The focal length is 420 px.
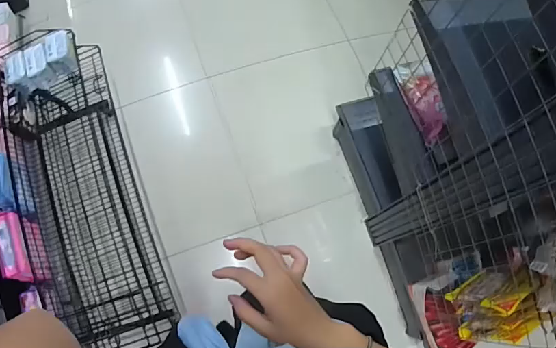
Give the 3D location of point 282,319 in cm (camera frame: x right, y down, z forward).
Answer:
(0.5, 14.4, 39.9)

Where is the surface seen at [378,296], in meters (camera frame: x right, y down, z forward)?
(0.369, 0.444, 1.462)

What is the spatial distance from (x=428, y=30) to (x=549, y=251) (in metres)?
0.507

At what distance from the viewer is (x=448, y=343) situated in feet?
3.715

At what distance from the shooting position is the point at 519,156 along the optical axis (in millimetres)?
615

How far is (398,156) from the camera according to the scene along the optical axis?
3.672 ft

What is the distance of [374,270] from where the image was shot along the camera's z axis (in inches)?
57.69

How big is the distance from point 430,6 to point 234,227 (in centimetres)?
97.0

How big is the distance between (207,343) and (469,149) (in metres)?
0.593

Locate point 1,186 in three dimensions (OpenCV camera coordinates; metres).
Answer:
(-0.806, 0.022, 1.037)

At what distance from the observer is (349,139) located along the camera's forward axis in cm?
143.9

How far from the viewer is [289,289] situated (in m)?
0.418

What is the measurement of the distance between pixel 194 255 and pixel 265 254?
108.0 centimetres

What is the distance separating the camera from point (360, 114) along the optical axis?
1414 mm

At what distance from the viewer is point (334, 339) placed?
1.285 feet

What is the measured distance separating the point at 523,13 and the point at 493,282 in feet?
2.131

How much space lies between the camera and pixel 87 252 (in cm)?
106.7
